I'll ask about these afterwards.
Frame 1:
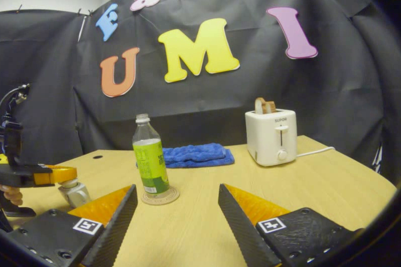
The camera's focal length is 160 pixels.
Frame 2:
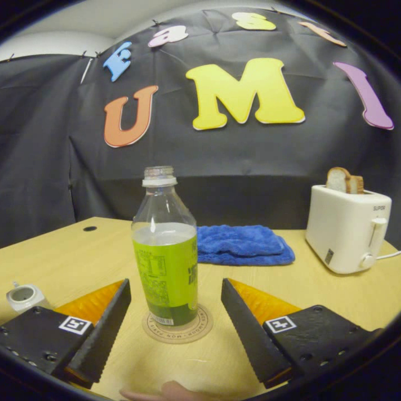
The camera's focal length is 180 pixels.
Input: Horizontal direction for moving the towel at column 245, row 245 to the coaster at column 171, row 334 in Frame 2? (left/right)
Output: left
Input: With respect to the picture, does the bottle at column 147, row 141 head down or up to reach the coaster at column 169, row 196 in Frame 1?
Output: down
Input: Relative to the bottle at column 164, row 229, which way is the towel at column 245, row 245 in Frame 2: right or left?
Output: right
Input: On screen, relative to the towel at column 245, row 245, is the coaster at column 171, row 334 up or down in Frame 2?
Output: down
